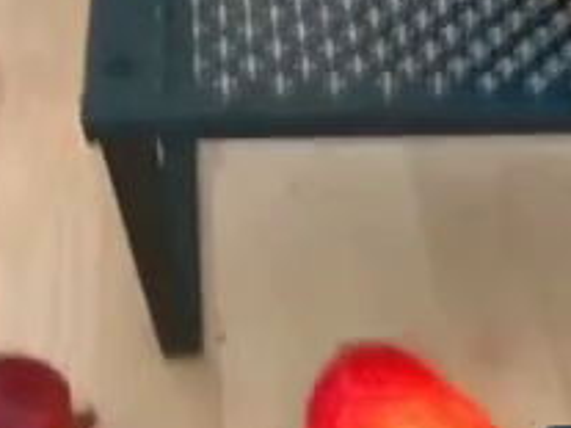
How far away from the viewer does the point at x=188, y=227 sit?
41.3 cm
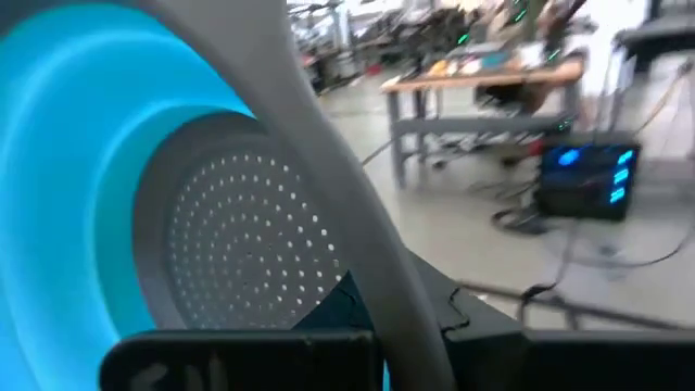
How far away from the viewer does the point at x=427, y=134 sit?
277.8 cm
